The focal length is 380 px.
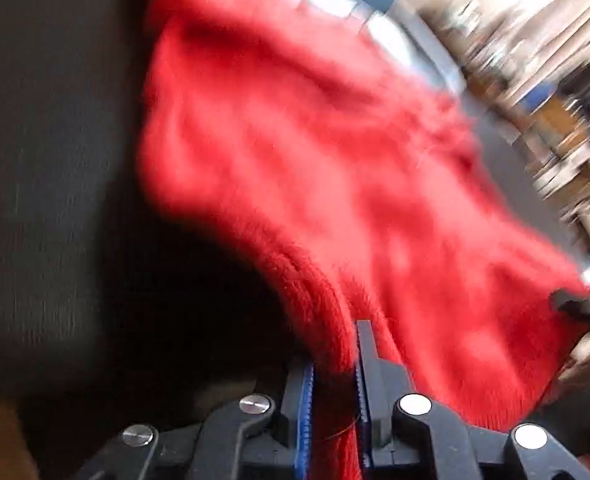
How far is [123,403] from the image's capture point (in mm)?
126

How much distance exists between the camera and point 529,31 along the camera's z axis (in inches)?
55.30

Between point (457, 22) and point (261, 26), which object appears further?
point (457, 22)

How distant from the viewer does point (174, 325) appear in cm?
15.4

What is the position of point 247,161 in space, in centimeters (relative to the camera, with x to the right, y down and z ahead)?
(-2.6, -4.2, 19.9)

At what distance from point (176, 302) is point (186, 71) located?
0.148m

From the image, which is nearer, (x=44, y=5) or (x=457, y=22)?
(x=44, y=5)

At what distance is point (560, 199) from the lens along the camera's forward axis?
2382 millimetres

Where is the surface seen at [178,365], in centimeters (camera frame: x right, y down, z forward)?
(-4.9, 5.2, 14.6)

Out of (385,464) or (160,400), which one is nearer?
(385,464)

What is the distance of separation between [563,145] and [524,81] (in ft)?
2.421

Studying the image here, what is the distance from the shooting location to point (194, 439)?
0.069 meters

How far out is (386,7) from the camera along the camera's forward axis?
3.568 feet

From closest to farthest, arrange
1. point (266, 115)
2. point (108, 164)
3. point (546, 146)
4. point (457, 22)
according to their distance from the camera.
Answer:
point (108, 164) → point (266, 115) → point (457, 22) → point (546, 146)

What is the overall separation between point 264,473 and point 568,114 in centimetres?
264.4

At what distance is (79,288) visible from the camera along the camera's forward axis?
0.452 ft

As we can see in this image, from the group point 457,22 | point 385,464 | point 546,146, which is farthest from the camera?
point 546,146

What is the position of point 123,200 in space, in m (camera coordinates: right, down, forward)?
(-0.083, -0.018, 0.169)

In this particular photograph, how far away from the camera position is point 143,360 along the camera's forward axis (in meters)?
0.139

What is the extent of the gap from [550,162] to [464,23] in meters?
0.952

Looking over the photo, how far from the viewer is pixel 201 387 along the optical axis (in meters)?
0.146

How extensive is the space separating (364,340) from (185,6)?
0.251 meters

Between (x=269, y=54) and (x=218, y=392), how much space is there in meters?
0.243
